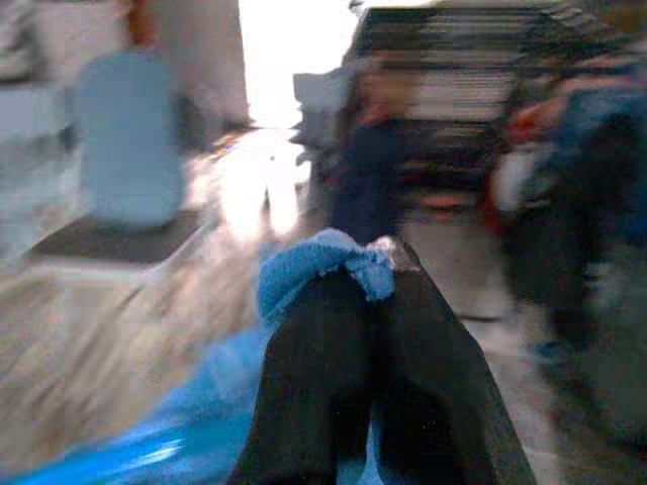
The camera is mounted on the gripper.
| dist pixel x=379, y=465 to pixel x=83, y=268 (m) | 1.011 |
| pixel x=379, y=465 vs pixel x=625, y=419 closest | pixel x=379, y=465 |
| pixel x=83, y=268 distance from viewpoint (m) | 0.914 |
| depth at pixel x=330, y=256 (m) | 0.074 |
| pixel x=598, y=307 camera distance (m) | 0.933 |
